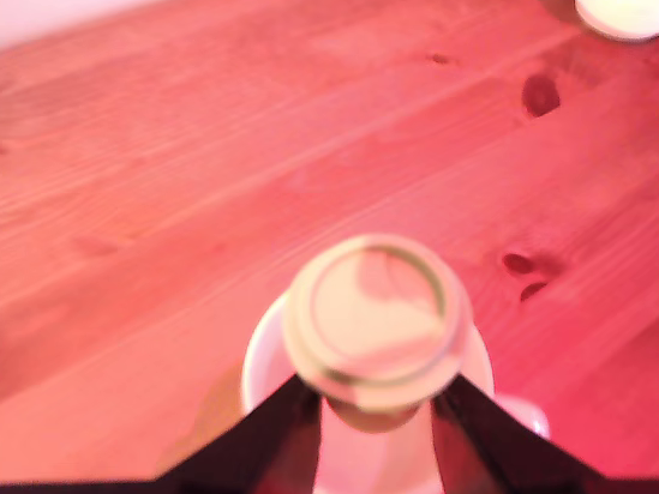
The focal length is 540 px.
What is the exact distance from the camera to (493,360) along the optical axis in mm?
265

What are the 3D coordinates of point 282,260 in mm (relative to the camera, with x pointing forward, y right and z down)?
(291, -25, 7)

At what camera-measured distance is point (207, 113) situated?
0.35 meters

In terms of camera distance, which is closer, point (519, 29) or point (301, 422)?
point (301, 422)

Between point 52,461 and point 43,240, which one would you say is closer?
point 52,461

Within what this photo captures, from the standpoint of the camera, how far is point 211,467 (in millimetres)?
85

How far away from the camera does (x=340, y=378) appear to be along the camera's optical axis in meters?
0.09

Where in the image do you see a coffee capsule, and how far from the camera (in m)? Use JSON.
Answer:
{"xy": [375, 315], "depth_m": 0.092}

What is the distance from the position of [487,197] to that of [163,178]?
0.19 m

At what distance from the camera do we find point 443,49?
391 mm

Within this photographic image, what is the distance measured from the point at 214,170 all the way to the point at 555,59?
10.12 inches

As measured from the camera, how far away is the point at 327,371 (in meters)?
0.09

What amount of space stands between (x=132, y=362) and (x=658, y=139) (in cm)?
34.4

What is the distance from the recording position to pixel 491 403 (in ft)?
0.34

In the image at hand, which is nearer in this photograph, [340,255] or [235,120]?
[340,255]

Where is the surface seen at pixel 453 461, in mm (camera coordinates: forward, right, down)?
(105, 24, 42)

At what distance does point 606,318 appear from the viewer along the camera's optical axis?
0.28 meters

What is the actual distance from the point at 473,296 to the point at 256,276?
0.374ft
